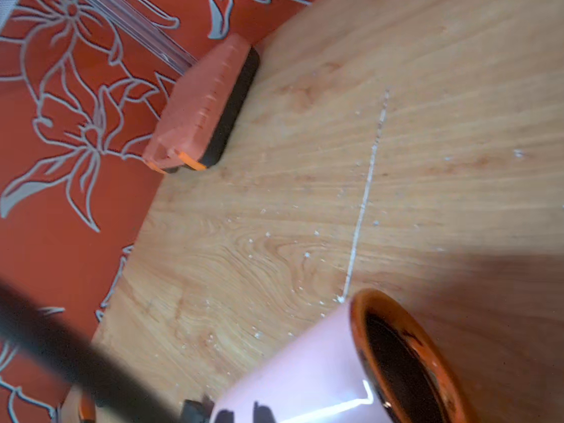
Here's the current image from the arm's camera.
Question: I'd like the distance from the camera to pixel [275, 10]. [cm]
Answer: 57.1 centimeters.

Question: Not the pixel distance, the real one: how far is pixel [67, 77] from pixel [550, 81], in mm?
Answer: 741 millimeters.

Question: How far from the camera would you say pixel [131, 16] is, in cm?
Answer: 69.2 centimeters.

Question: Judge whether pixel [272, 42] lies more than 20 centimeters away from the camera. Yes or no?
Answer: Yes.

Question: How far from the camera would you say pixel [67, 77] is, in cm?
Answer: 64.1 centimeters.

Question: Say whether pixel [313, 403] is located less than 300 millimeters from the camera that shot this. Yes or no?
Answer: Yes.

